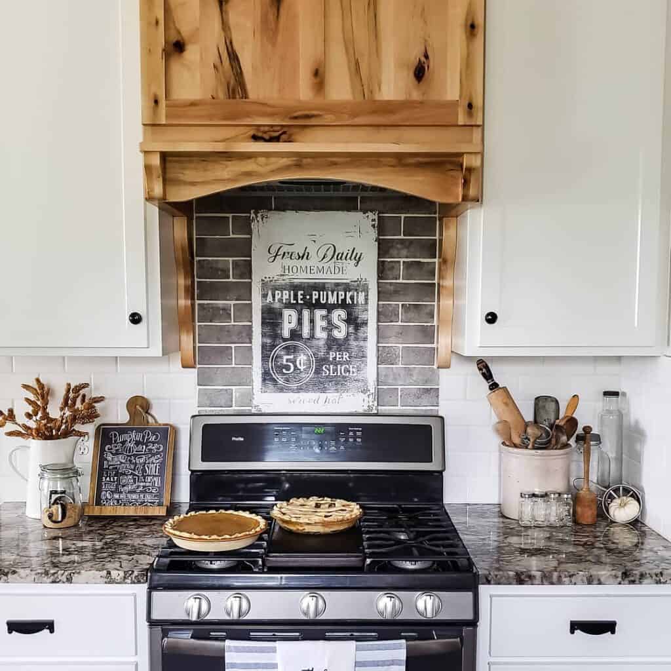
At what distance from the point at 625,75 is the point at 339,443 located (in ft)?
4.48

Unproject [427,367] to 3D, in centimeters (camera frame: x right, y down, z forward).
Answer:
(31, 11, 221)

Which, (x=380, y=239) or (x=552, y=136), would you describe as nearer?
(x=552, y=136)

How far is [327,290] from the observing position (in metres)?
2.17

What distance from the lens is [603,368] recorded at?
2215mm

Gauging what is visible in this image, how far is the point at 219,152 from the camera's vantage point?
1634 millimetres

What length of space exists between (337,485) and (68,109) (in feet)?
4.49

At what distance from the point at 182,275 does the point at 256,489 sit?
2.40 ft

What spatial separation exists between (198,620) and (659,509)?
52.7 inches

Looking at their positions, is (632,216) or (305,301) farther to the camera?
(305,301)

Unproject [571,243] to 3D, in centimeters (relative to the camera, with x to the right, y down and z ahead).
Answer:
(65, -25, 180)

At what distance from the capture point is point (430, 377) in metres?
2.21

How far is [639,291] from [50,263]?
64.3 inches

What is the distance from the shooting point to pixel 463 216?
1.89 meters

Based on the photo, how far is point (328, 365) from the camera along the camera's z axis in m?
2.19

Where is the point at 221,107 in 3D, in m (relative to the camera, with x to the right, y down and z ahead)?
(-0.29, -0.57, 1.64)

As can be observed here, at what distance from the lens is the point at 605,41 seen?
69.2 inches

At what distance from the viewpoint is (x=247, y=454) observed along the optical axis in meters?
2.14

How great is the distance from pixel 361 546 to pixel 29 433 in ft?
3.55

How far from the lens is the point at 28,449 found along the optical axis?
2.19 meters
